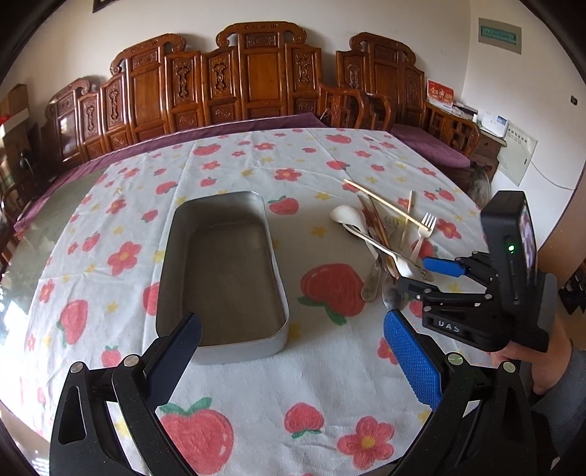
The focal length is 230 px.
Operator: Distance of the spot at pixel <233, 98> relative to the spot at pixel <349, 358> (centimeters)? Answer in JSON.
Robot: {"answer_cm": 133.8}
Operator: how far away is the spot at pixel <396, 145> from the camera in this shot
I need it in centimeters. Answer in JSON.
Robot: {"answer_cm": 62.0}
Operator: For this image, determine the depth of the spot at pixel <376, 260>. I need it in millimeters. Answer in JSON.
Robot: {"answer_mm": 293}
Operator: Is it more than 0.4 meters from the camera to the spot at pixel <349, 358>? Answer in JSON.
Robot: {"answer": false}
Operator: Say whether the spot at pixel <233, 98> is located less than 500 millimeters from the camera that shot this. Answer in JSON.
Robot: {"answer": false}
